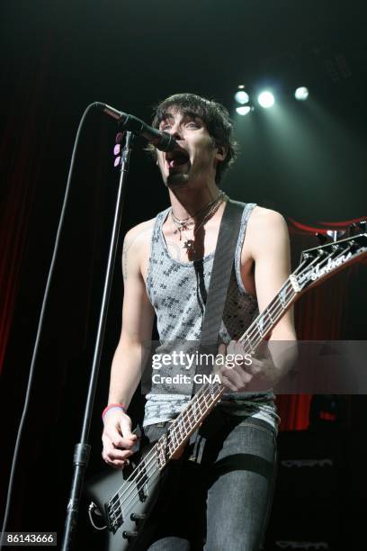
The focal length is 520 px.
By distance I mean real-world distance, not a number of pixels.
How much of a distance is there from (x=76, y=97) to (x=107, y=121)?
0.98 feet

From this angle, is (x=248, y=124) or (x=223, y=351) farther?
(x=248, y=124)

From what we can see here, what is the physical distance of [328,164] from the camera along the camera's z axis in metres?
5.13

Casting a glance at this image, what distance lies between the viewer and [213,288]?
1.99 meters

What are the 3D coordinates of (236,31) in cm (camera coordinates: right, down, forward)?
(43, -200, 429)

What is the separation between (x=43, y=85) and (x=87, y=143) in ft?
1.82

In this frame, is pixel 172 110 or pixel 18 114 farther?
pixel 18 114

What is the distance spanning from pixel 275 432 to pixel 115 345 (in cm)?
240

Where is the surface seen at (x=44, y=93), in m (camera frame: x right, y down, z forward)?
(-1.02, -1.34, 3.83)

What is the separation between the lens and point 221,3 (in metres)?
4.07

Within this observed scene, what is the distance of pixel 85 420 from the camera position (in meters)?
1.54

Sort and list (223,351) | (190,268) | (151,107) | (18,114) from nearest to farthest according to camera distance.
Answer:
(223,351), (190,268), (18,114), (151,107)

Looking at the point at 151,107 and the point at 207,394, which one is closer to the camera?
the point at 207,394

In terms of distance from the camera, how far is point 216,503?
165cm

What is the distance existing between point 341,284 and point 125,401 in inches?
168

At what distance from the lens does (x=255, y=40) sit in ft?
14.4

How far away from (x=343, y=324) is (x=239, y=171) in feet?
6.68

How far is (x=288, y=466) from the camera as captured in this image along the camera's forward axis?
3348 millimetres

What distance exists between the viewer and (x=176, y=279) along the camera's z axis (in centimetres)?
216

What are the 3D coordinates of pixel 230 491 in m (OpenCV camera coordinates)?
(0.15, 0.67, 1.63)

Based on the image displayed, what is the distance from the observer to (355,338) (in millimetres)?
5383

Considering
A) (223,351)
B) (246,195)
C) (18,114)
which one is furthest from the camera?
(246,195)

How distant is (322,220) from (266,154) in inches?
36.6
